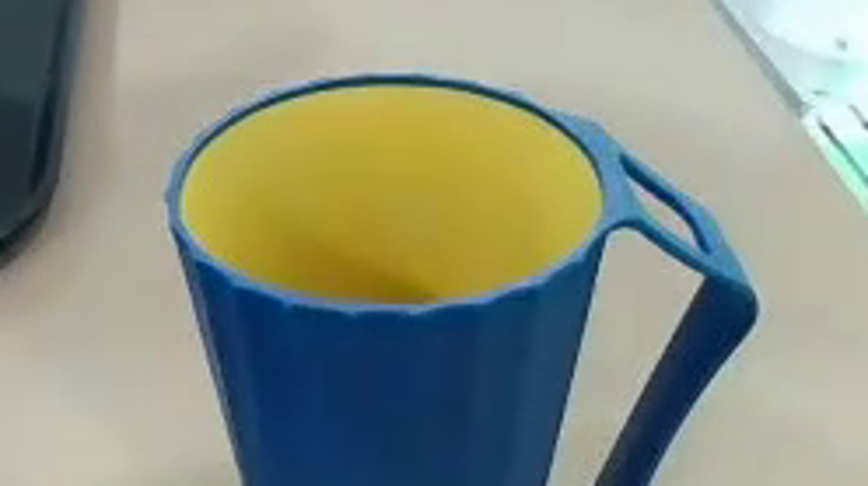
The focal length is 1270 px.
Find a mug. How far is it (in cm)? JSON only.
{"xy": [425, 393], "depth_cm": 20.6}
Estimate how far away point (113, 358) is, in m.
0.36
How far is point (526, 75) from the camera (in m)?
0.49
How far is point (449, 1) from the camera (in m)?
0.54
